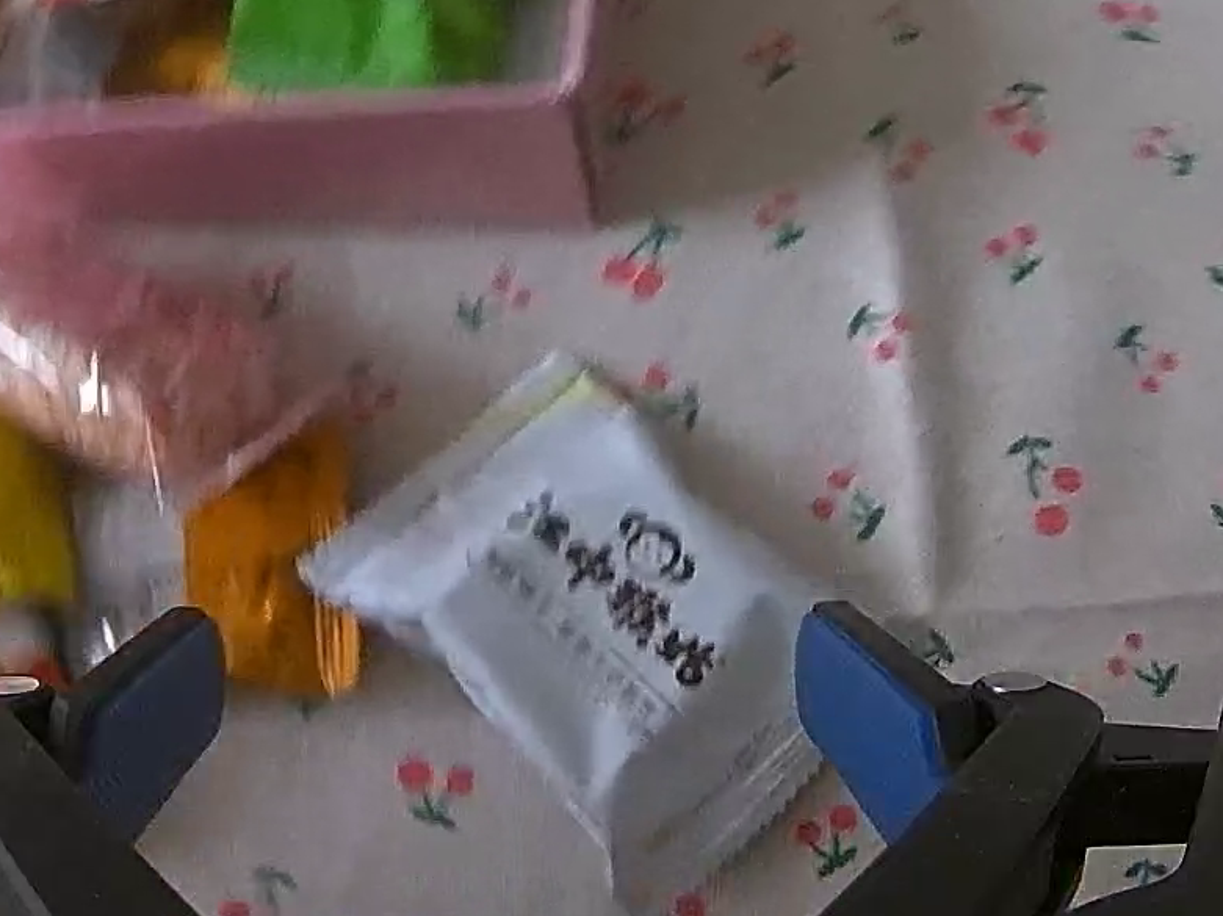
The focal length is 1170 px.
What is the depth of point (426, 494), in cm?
19.9
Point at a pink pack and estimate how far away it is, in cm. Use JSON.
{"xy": [135, 360], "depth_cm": 19.2}
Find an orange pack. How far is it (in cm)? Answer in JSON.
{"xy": [276, 564], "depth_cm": 19.8}
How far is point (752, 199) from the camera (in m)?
0.22
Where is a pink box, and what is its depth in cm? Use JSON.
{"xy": [135, 182], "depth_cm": 22.5}
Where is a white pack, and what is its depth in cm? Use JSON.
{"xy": [602, 597], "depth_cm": 18.1}
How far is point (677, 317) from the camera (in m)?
0.21
